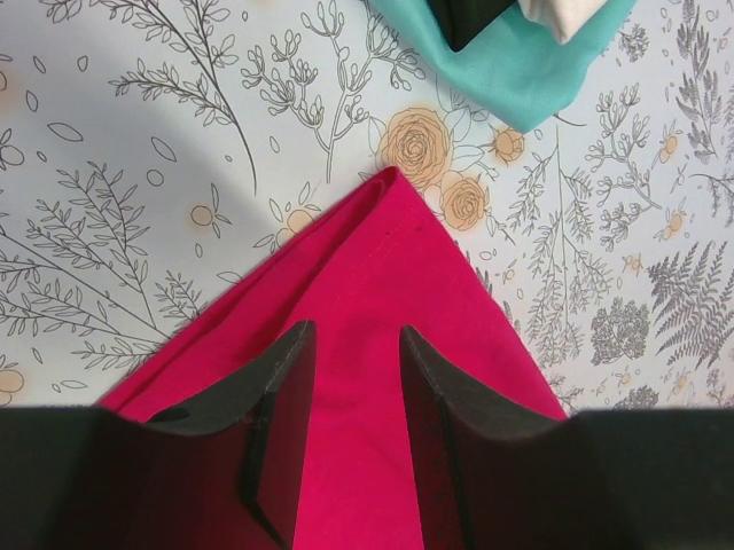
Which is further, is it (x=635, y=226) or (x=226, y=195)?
(x=635, y=226)

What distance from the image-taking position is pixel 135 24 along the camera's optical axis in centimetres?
15.6

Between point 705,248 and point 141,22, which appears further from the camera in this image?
point 705,248

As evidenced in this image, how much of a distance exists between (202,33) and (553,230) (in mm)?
211

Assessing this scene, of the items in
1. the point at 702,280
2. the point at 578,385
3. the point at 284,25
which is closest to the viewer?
the point at 284,25

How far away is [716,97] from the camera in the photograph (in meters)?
0.291

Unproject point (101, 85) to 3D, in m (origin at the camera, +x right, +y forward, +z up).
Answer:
(-0.090, 0.157, 0.068)

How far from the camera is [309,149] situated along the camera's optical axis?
0.193 metres

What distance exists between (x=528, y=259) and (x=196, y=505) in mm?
244

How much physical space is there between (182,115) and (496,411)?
0.155m

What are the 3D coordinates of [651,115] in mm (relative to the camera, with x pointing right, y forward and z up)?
(180, 272, 100)

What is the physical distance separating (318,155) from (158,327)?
0.328 ft

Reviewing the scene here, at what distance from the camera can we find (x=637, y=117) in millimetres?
267

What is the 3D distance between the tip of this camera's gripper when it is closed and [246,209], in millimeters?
77

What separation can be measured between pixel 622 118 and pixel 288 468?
10.69 inches

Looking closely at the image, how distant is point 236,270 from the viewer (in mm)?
196

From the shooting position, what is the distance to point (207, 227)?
18.5 cm

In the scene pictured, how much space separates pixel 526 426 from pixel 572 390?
11.36 inches

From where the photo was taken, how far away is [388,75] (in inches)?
7.78

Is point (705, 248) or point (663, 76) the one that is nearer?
point (663, 76)

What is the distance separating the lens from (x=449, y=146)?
0.724 feet

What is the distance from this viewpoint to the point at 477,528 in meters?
0.063

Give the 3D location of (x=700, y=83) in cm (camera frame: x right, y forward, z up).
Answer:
(21.6, 28.0, 12.4)

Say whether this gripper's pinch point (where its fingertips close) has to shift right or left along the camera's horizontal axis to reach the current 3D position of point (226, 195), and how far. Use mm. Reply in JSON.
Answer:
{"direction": "left", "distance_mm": 53}

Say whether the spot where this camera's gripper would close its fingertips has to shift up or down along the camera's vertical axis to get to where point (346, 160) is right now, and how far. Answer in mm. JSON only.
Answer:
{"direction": "up", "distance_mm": 71}

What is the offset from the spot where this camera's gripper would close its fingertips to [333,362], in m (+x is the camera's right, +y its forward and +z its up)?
(-0.011, 0.073, -0.023)

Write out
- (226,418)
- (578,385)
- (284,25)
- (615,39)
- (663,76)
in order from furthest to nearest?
(578,385) → (663,76) → (615,39) → (284,25) → (226,418)
